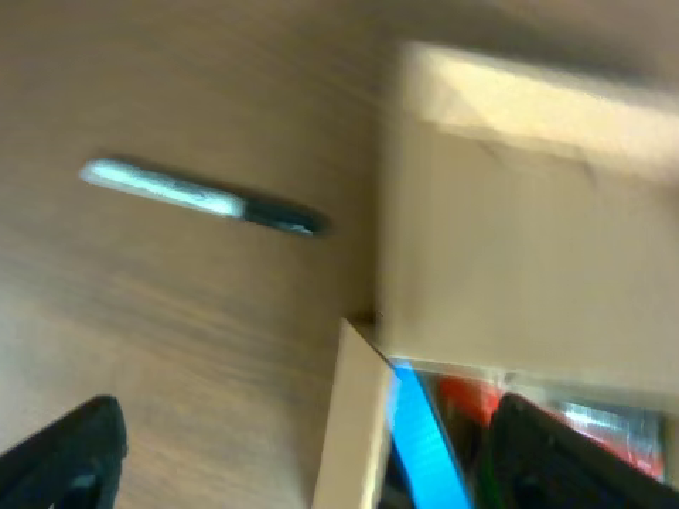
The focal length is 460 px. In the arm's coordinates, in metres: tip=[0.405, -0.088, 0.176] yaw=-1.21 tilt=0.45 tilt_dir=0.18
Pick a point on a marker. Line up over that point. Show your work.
Marker: at (112, 174)
Spot straight below the gripper: (285, 304)
Offset right in the image ≈ -0.101 m
Offset up in the image ≈ 0.076 m
Image right, in the arm's axes = (cos(yaw), sin(yaw)) = (cos(-1.21), sin(-1.21)) = (0.353, -0.936)
Image up, in the arm's axes = (-sin(yaw), cos(yaw)) = (0.936, 0.353)
Move = offset right × image right + offset up × image up = -0.101 × (0.353, -0.936) + 0.076 × (0.936, 0.353) = (0.035, 0.121) m
Target = tip + move = (0.405, -0.088) + (0.035, 0.121) = (0.440, 0.033) m
Length of the move = √(0.035² + 0.121²) = 0.126 m
Lined up before the move (within 0.02 m)? 0.126 ≥ 0.02, so no
